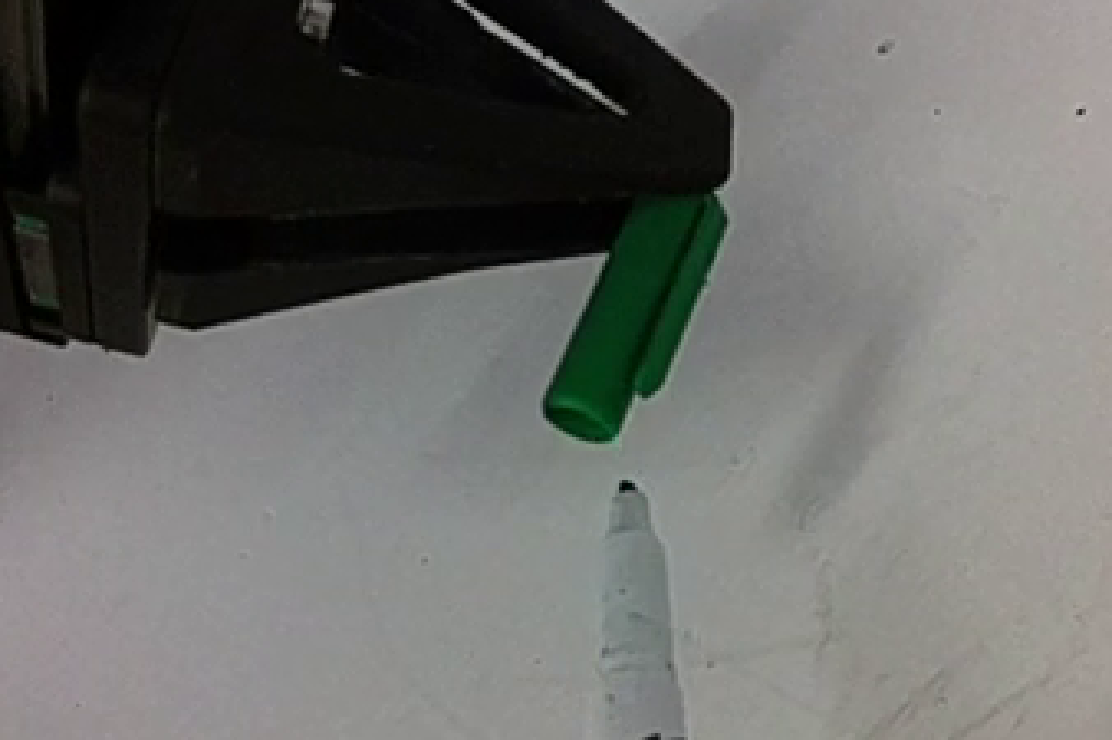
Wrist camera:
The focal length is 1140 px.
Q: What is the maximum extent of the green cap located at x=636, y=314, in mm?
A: 38 millimetres
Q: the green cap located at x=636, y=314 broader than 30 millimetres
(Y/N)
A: N
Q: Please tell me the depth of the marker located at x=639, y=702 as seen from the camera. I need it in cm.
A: 11.0 centimetres
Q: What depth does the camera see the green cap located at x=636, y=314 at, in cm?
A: 15.4 centimetres
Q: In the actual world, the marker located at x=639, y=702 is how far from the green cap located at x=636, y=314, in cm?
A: 5.9 centimetres
